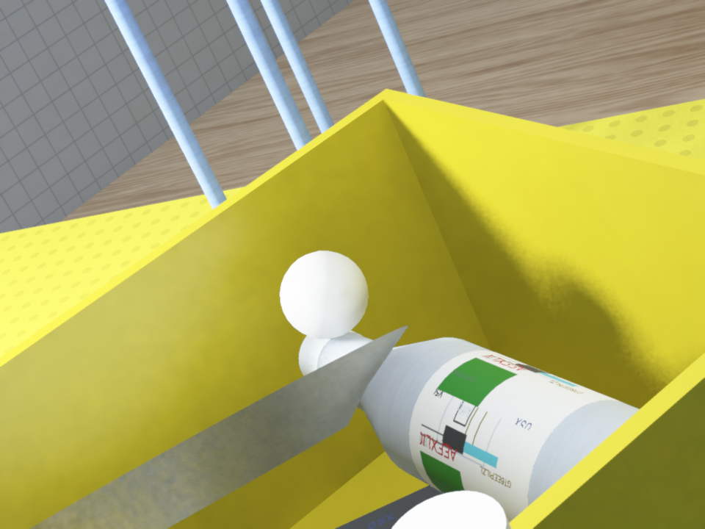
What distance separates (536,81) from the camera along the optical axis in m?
2.947

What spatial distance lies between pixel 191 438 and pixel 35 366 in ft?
0.626

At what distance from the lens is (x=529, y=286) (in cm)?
69.7

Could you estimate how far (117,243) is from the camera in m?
1.117

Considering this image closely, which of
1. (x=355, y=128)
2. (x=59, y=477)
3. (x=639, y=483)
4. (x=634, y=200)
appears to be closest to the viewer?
(x=639, y=483)

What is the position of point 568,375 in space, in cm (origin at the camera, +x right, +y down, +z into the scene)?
(10.8, 5.6, 72.2)

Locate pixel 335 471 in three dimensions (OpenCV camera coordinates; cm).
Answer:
(-0.8, 10.6, 74.0)

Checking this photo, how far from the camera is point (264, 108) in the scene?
3401mm

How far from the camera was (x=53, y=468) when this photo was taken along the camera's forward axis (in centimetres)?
65.1

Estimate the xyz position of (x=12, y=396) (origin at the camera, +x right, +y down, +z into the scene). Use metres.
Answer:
(-0.149, 0.058, 0.632)

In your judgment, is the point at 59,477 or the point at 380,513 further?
the point at 59,477

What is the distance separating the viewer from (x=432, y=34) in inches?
132.72

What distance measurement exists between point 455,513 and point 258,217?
1.189 ft

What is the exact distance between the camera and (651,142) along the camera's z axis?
923mm

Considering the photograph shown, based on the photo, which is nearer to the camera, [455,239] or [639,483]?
[639,483]

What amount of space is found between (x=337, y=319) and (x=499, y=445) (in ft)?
0.452

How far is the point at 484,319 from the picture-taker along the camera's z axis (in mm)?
762

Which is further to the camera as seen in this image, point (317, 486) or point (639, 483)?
point (317, 486)

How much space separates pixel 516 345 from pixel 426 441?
8.04 inches

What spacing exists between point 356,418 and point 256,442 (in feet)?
0.817

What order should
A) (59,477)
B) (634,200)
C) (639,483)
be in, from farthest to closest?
(59,477)
(634,200)
(639,483)

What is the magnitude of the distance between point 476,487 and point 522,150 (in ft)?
0.541

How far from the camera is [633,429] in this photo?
429mm
